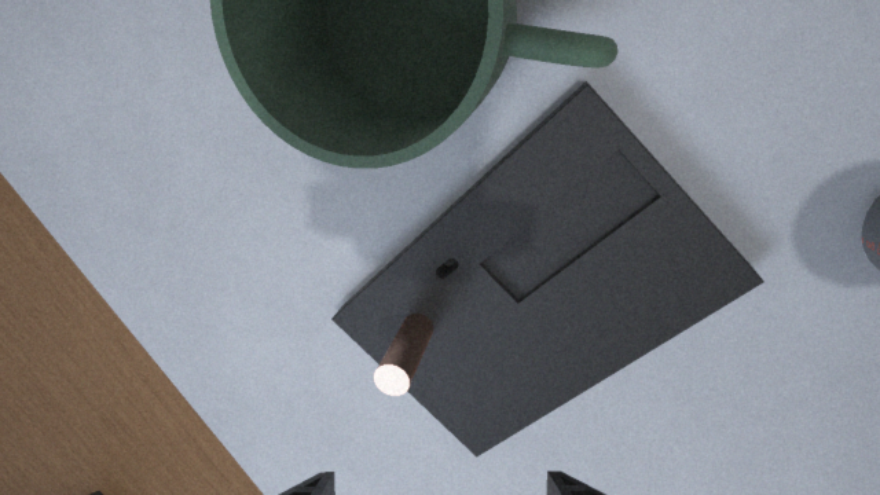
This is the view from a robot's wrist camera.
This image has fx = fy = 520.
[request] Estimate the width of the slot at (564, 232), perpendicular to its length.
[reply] 28 millimeters
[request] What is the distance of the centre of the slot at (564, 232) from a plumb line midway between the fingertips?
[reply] 26 millimeters
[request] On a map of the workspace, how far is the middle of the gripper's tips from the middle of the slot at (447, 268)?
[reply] 34 millimeters
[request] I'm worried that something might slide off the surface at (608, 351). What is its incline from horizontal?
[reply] 0°
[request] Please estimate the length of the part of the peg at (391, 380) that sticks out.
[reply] 47 millimeters
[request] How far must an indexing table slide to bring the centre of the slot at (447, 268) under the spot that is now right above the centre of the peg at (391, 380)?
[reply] 39 millimeters
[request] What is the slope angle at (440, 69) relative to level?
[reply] 0°
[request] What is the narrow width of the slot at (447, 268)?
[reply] 6 millimeters
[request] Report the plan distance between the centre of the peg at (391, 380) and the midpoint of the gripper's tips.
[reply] 69 millimeters
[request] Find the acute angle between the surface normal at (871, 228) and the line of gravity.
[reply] 90°
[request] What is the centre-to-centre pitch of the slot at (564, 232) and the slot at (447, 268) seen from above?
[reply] 60 millimeters
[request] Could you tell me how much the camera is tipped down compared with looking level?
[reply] 64°
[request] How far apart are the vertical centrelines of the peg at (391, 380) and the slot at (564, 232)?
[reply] 92 millimeters
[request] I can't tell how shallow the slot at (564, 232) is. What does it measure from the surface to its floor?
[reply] 5 millimeters
